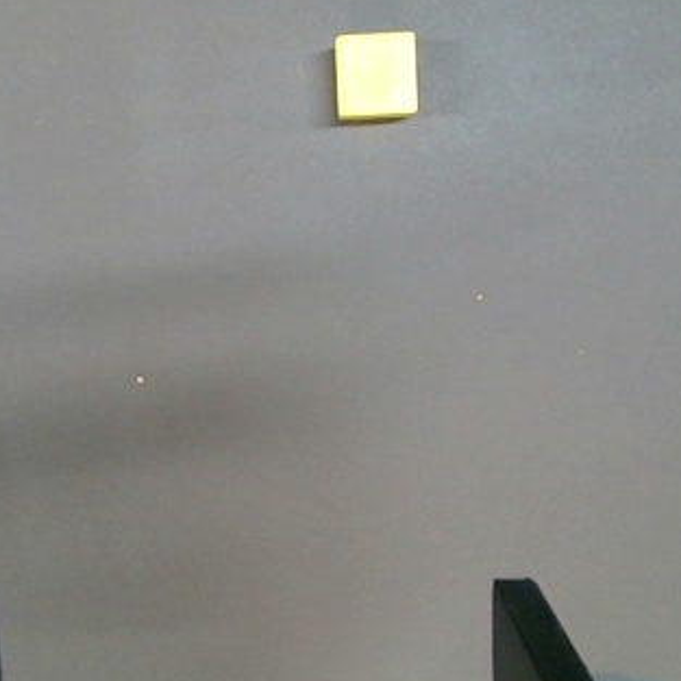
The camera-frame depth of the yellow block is 0.511 m.
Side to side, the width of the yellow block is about 0.047 m.
